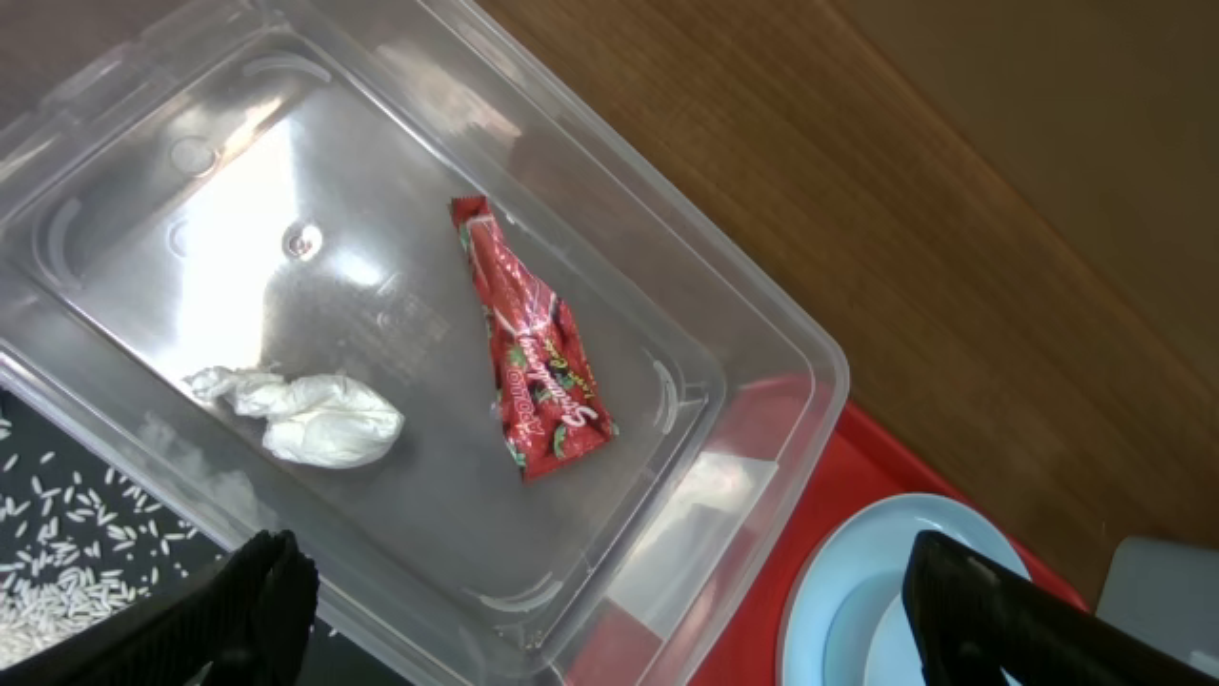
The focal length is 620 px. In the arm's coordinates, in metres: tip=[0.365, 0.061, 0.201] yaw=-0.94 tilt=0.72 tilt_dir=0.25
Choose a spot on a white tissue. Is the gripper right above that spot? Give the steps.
White tissue: pixel (332, 422)
Spot straight below the gripper: (468, 502)
Offset right in the picture ≈ -0.059 m
Offset up in the picture ≈ 0.032 m
Picture right, in the arm's axes = (cos(yaw), sin(yaw)) = (cos(-0.94), sin(-0.94)) = (0.590, -0.808)
Picture up, in the arm's axes = (-sin(yaw), cos(yaw)) = (0.808, 0.590)
Move = offset right × picture right + offset up × picture up = -0.059 × (0.590, -0.808) + 0.032 × (0.808, 0.590) = (-0.009, 0.067) m
Goal = tip + move = (0.365, 0.061) + (-0.009, 0.067) = (0.356, 0.128) m
Length of the move = √((-0.009)² + 0.067²) = 0.068 m
Lined up (within 0.02 m)? 0.068 ≥ 0.02, so no
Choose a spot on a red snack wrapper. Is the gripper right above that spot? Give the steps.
Red snack wrapper: pixel (557, 420)
Spot straight below the gripper: (468, 502)
Offset right in the picture ≈ 0.038 m
Offset up in the picture ≈ 0.038 m
Picture right, in the arm's axes = (cos(yaw), sin(yaw)) = (cos(-0.94), sin(-0.94)) = (0.590, -0.808)
Picture up, in the arm's axes = (-sin(yaw), cos(yaw)) = (0.808, 0.590)
Move = offset right × picture right + offset up × picture up = 0.038 × (0.590, -0.808) + 0.038 × (0.808, 0.590) = (0.053, -0.008) m
Goal = tip + move = (0.365, 0.061) + (0.053, -0.008) = (0.418, 0.053) m
Length of the move = √(0.053² + (-0.008)²) = 0.054 m
Lined up (within 0.02 m)? 0.054 ≥ 0.02, so no
